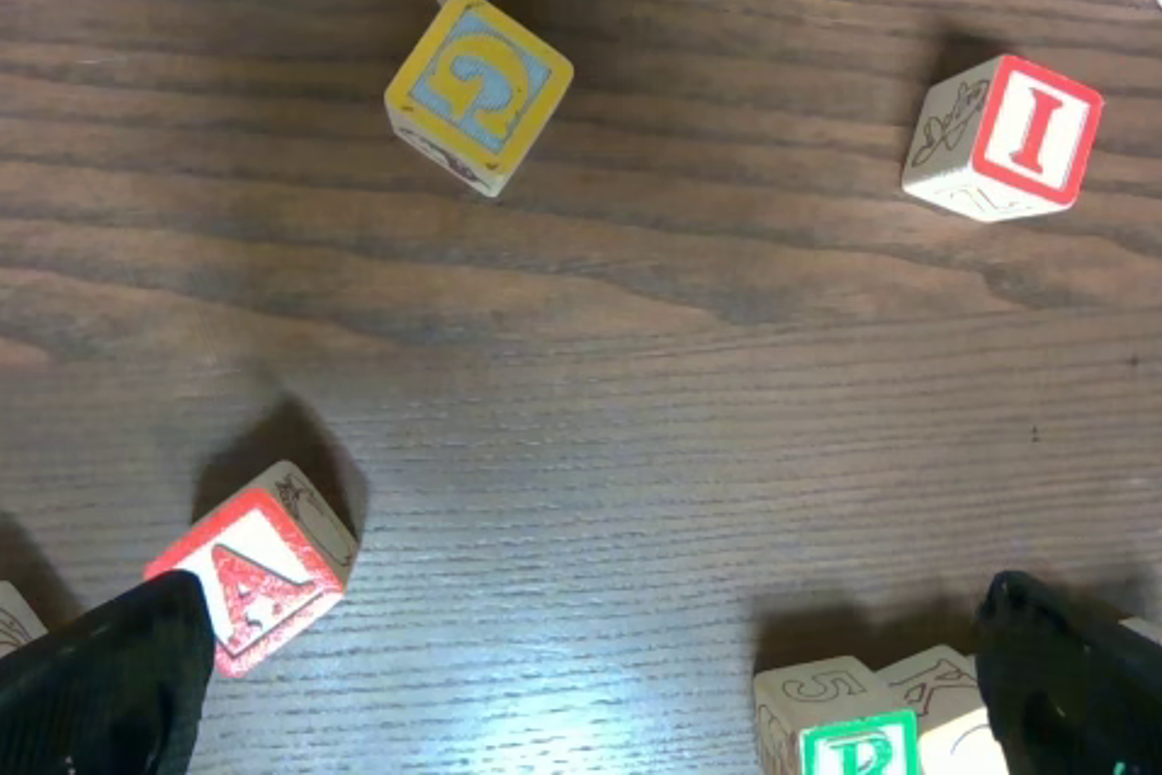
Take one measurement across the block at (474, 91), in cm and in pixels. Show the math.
Real size ≈ 3.1 cm
Opposite edges: (414, 49), (538, 135)
Size in the image = √((538 − 414)² + (135 − 49)²) = 151 px
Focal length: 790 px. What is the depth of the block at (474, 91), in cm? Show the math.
Distance = focal length × real size ÷ size in the image = 790 × 3.1 ÷ 151 = 16.2 cm
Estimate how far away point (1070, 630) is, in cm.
7.8
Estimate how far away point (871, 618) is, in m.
0.219
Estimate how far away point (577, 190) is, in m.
0.201
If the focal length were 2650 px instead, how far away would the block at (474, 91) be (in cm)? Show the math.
Distance = focal length × real size ÷ size in the image = 2650 × 3.1 ÷ 151 = 54.4 cm
